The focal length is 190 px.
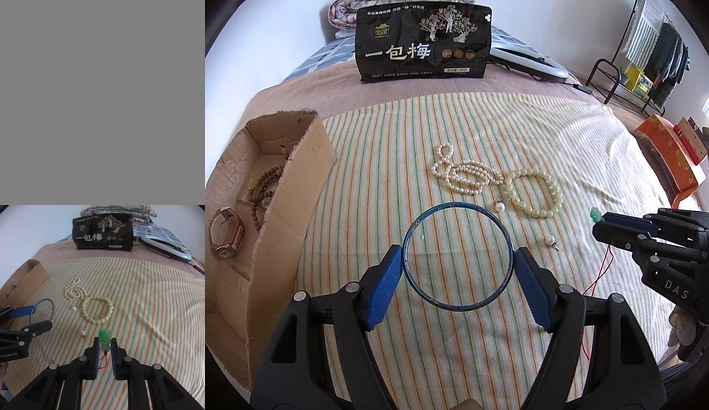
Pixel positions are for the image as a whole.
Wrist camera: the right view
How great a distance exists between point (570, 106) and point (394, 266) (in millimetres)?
394

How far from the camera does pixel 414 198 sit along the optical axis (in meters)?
0.17

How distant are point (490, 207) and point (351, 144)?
167 millimetres

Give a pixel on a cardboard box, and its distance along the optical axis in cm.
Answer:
(296, 177), 11.1 cm

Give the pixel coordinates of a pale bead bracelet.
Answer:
[534, 213]

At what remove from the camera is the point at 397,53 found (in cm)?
24.6

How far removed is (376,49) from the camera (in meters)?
0.23

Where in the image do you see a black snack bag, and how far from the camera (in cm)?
(422,41), 24.4 cm

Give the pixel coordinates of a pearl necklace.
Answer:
[460,177]

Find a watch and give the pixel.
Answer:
(225,232)

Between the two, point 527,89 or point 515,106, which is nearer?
point 515,106

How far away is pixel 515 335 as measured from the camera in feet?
0.39

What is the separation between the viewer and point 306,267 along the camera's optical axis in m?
0.12

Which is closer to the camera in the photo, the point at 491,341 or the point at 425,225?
the point at 491,341

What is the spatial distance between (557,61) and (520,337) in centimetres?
210.8

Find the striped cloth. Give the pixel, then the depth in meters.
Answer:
[394, 142], 0.199 meters

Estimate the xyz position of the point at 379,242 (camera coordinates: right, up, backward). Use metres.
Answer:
(-0.063, -0.035, -0.144)

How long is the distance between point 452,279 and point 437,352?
0.06 meters

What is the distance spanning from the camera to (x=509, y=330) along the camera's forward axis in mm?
120

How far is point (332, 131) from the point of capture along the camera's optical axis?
8.03 inches

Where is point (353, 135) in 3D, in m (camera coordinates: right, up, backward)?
(-0.125, 0.076, -0.201)

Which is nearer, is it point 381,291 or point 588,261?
point 381,291

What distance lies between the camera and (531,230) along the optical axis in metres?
0.17
